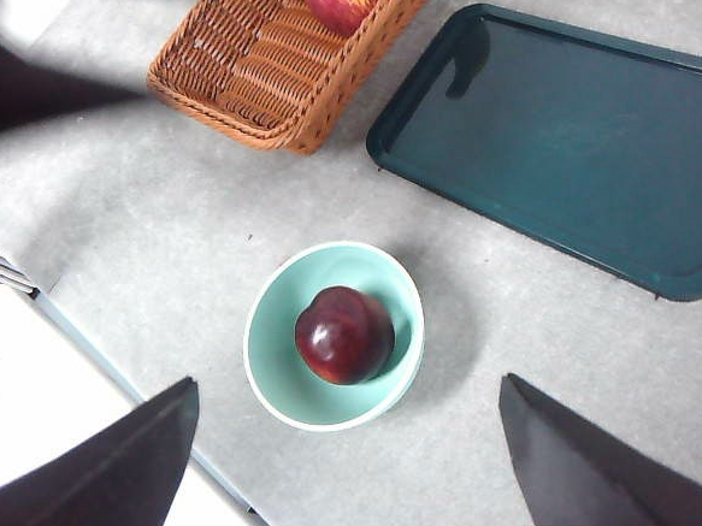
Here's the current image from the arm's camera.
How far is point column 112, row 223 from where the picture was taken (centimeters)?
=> Along the camera's viewing axis, point column 112, row 223 is 52.2 centimeters out.
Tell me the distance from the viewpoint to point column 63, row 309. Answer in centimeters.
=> Point column 63, row 309 is at a depth of 49.9 centimeters.
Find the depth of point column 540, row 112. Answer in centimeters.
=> From the lens, point column 540, row 112 is about 39.9 centimeters away.
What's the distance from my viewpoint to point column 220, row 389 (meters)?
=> From the viewpoint of this photo, point column 220, row 389 is 0.410 meters away.
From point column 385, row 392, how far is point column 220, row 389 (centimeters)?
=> The direct distance between point column 385, row 392 and point column 220, row 389 works out to 13.7 centimeters.
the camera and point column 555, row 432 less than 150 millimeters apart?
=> yes
